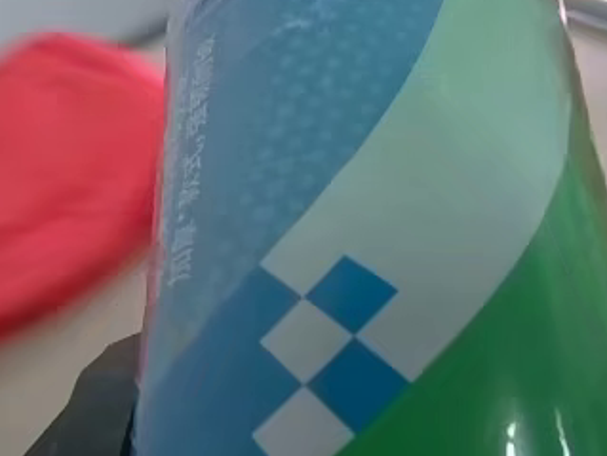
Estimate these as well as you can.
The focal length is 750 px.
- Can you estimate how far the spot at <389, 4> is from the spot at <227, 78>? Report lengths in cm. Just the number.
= 1.7
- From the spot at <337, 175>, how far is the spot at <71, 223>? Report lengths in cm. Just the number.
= 30.3
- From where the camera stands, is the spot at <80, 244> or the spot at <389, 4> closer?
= spot at <389, 4>
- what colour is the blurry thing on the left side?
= it's red.
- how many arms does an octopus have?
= an octopus has eight arms.
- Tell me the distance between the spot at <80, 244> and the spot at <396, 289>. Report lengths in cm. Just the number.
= 29.8
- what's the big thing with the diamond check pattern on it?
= some kind of printed packaging
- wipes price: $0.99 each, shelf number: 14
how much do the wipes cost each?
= $0.99 each
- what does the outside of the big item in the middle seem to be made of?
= shiny plastic
